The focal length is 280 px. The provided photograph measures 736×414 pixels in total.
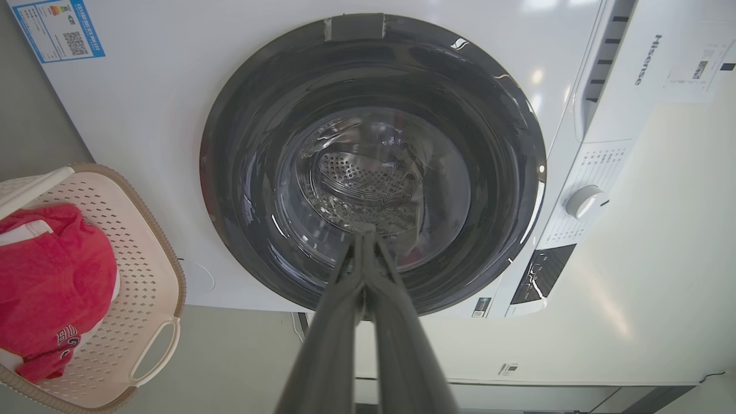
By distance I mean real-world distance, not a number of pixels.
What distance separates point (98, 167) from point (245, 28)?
22.7cm

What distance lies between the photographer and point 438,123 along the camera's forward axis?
1.159 feet

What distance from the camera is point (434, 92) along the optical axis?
1.069 ft

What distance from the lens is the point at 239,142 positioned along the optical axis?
352mm

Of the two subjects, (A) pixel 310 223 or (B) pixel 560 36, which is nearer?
(B) pixel 560 36

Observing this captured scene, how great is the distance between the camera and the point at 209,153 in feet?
1.176

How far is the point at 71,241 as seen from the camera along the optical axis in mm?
304

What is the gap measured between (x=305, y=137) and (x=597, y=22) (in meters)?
0.362

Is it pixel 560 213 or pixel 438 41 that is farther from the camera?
pixel 560 213

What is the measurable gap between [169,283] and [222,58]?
342 mm

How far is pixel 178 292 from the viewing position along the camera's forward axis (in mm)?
433

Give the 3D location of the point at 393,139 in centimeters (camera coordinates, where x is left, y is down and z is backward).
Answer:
(-3.8, -8.2, -38.2)

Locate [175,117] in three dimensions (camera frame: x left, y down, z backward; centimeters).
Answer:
(23.6, -10.3, -34.3)

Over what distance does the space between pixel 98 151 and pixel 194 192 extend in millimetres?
138

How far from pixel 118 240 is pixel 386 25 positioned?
0.432m

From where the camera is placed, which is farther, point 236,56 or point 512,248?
point 512,248

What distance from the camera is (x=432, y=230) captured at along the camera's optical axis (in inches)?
17.75

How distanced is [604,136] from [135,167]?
64.3 centimetres

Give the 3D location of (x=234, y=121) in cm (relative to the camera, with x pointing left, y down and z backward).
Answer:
(15.9, -9.5, -33.9)

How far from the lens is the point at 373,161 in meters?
0.409

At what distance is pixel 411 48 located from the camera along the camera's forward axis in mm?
297
